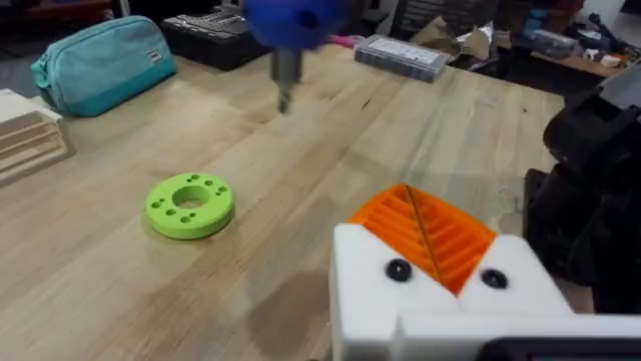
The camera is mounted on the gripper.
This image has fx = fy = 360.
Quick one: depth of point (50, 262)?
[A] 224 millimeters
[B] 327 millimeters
B
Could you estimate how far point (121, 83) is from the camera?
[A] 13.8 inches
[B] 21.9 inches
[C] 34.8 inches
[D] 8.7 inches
B
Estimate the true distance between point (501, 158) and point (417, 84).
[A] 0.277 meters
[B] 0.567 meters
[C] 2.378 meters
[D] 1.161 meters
A
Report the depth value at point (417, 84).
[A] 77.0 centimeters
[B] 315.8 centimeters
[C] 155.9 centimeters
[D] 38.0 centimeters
A
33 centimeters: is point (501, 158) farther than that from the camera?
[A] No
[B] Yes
B
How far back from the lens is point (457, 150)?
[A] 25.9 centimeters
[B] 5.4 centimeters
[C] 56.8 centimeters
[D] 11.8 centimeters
C
